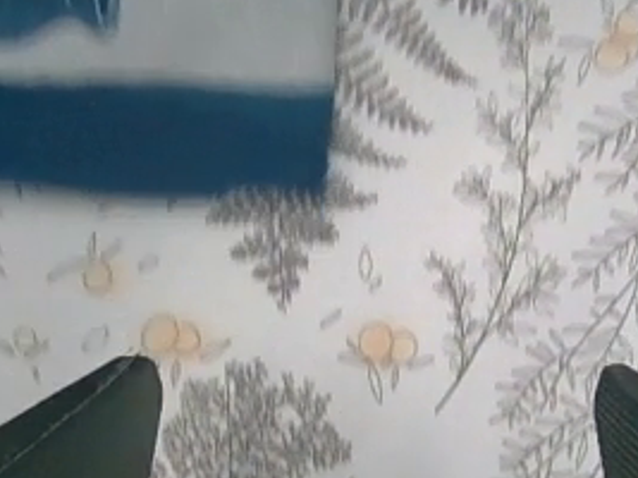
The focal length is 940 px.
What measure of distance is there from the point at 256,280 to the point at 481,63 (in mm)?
88

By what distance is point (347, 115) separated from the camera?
26.6cm

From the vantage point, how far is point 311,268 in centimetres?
26.2

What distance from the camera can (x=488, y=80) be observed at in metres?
0.265

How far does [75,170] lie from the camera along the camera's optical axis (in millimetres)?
268

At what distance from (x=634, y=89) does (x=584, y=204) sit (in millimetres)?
36

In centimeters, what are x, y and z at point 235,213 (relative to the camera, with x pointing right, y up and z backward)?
(-2.3, 0.7, -26.5)

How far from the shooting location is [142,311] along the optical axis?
26.4 cm

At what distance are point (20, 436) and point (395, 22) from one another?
0.618 feet

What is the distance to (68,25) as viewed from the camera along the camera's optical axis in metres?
0.271

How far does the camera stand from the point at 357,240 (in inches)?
10.33

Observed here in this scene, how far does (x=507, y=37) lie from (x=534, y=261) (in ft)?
0.211

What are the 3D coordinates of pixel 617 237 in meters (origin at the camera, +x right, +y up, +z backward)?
(0.084, 0.000, -0.259)

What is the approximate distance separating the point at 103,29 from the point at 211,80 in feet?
0.110

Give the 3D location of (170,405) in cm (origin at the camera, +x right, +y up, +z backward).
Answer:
(-4.1, -4.6, -26.1)

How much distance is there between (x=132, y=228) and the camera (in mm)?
266

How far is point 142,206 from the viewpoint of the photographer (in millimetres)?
266

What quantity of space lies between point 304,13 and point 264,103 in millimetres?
29
